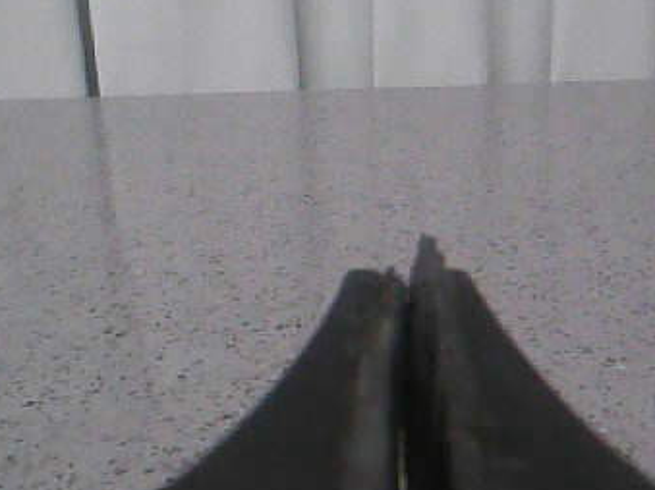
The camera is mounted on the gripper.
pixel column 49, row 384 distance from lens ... 347 mm
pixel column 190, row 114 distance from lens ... 675 mm
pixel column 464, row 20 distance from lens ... 683 mm
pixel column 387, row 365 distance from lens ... 94 mm
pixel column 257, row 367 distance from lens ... 344 mm
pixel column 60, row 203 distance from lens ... 518 mm
